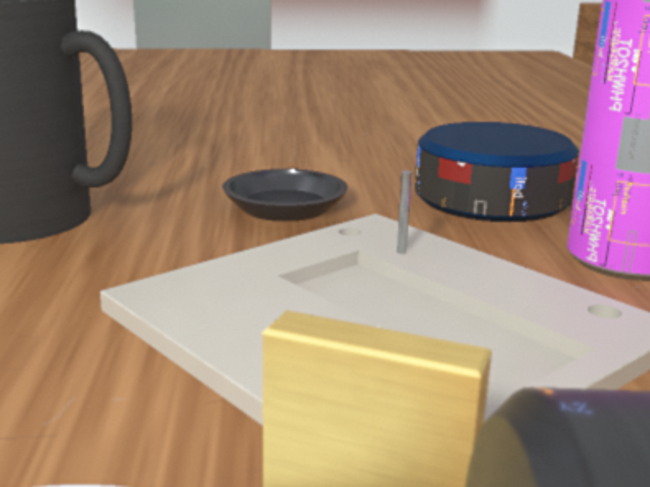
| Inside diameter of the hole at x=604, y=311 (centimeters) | 1.2 |
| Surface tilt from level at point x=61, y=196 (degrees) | 89 |
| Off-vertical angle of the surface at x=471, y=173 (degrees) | 0 |
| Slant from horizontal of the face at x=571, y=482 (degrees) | 46 |
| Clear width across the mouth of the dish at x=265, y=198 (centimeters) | 5.9 |
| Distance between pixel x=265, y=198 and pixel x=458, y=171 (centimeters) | 10.3 |
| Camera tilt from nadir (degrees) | 69 |
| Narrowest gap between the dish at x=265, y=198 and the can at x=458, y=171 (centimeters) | 4.0 |
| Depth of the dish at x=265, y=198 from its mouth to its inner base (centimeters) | 0.9 |
